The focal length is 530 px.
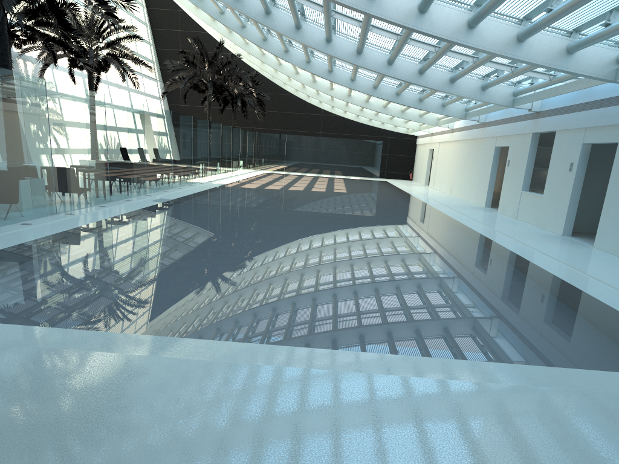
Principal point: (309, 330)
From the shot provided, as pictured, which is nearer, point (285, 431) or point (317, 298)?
point (285, 431)

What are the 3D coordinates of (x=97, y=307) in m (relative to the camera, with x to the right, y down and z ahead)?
(-2.22, -0.24, 5.51)

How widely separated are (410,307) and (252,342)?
2.29m

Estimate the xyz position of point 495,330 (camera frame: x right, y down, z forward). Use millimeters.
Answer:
(1994, 8, 5655)

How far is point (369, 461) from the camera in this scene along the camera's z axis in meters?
3.00

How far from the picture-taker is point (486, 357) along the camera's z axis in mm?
4849

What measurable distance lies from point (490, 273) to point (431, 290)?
6.24 feet

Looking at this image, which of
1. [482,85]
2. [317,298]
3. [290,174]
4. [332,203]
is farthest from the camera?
[290,174]

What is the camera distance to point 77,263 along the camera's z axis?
7303 mm

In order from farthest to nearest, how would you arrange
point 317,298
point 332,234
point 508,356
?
point 332,234, point 317,298, point 508,356

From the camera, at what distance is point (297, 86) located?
3252 cm

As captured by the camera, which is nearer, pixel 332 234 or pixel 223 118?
pixel 332 234

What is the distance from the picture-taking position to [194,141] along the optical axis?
2179cm

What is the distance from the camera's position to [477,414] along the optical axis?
3.65m

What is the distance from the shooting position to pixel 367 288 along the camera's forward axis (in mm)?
7064

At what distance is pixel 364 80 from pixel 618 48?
12.7 meters

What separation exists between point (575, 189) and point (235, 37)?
20092mm

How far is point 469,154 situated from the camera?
77.9 feet

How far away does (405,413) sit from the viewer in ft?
11.8

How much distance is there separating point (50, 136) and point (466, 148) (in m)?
19.0

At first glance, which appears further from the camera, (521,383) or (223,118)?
(223,118)

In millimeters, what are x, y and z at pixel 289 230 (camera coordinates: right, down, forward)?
(-447, -2196, 11622)

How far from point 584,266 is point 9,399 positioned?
941 centimetres
